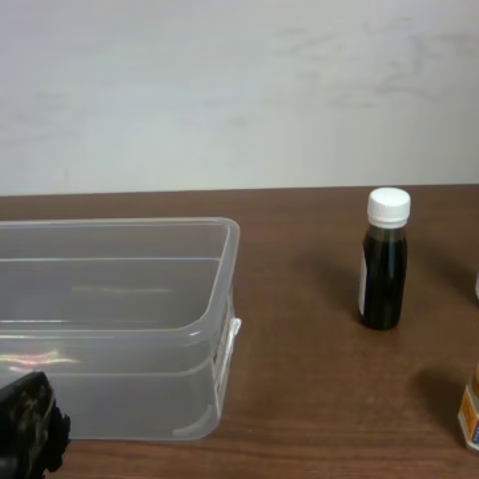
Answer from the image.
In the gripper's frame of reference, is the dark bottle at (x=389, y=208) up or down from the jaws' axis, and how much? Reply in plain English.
It's 3.8 cm down in the gripper's frame.
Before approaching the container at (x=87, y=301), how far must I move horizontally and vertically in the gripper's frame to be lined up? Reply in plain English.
Go 14.9 cm to the left and 13.1 cm down.
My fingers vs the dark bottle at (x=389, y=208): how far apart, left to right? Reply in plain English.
About 9.1 cm to the right.
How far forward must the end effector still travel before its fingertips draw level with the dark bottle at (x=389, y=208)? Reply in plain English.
Around 21.8 cm to go.
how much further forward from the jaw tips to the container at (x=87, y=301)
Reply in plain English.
It's 23.9 cm.
